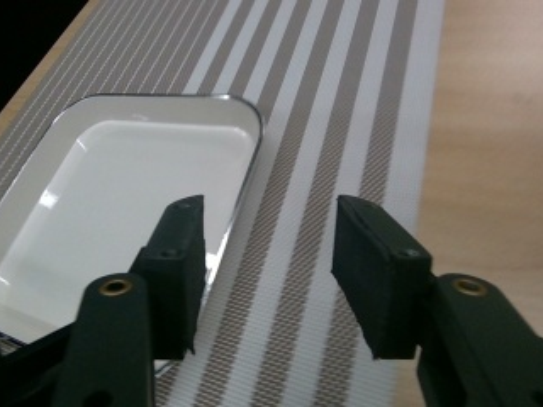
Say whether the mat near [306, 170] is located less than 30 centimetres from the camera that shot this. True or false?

true

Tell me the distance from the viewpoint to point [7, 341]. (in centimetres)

16.9 centimetres.

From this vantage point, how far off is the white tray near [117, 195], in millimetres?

Its depth is about 209 millimetres.

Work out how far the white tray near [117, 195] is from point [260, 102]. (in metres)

That's roughly 0.100 metres.

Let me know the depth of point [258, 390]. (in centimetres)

Roughly 14.1 centimetres.

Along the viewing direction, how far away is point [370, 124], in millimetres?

191 millimetres.

